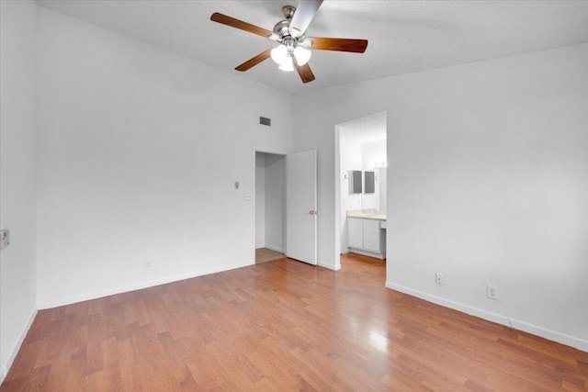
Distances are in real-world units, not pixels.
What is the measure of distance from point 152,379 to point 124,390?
16 cm

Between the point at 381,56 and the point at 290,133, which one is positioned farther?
the point at 290,133

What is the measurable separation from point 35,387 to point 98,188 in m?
1.96

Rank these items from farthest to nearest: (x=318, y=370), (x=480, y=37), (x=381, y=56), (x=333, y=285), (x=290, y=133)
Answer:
(x=290, y=133), (x=333, y=285), (x=381, y=56), (x=480, y=37), (x=318, y=370)

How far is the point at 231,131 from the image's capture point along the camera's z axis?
4059 mm

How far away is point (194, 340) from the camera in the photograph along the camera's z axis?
7.18 ft

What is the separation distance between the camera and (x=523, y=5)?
1.84m

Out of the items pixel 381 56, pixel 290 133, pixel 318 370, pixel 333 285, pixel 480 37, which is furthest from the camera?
pixel 290 133

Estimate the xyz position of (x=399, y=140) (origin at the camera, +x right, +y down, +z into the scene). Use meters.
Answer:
(1.38, -0.73, 3.25)

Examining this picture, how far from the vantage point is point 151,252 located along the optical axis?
3303 millimetres

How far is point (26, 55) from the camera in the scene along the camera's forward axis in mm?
2293

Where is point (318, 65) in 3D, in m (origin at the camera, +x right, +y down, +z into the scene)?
(0.33, -1.76, 3.34)

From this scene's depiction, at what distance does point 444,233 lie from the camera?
2.88m

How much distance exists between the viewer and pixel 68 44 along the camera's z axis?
276 centimetres

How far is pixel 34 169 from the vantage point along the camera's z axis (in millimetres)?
2535

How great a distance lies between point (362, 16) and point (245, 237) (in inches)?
134

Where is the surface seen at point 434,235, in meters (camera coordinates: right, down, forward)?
(1.67, 0.47, 2.96)

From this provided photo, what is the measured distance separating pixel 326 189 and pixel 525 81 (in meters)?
2.70

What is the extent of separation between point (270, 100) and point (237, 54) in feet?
4.16

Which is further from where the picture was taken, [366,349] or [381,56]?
[381,56]

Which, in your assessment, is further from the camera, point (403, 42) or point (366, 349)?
point (403, 42)

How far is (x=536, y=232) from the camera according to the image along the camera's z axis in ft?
7.57

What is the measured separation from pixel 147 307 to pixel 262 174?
3.46 meters
